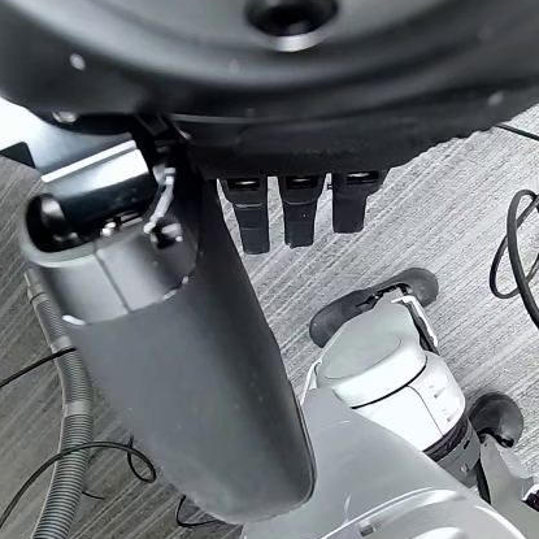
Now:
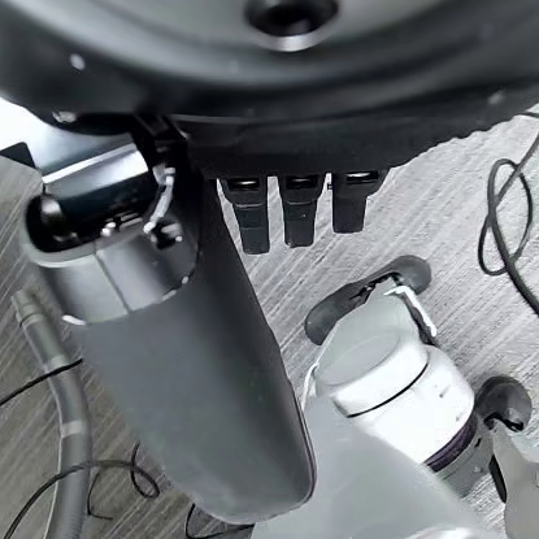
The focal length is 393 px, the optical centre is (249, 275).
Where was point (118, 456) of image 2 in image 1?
[115, 438]
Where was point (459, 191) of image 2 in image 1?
[473, 210]
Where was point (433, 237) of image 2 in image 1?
[443, 252]
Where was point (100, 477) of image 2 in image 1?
[96, 457]
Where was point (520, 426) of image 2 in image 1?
[510, 443]
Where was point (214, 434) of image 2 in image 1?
moved
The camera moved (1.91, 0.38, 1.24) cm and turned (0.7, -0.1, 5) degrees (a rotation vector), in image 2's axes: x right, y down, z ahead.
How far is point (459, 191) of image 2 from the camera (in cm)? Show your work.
In image 1: (473, 210)
Lens distortion: small
Without the rotation = (473, 210) rotated by (-0.7, 0.1, -5) degrees = (467, 196)
Parallax in x = 467 - 459 = 8 px, too small to triangulate
Depth by eye ≈ 55.7 cm
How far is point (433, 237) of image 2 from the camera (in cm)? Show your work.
In image 1: (443, 252)
Lens distortion: small
Without the rotation = (443, 252) rotated by (-0.7, 0.1, -5) degrees = (441, 240)
Parallax in x = 441 - 433 = 8 px, too small to triangulate
Depth by eye ≈ 56.9 cm
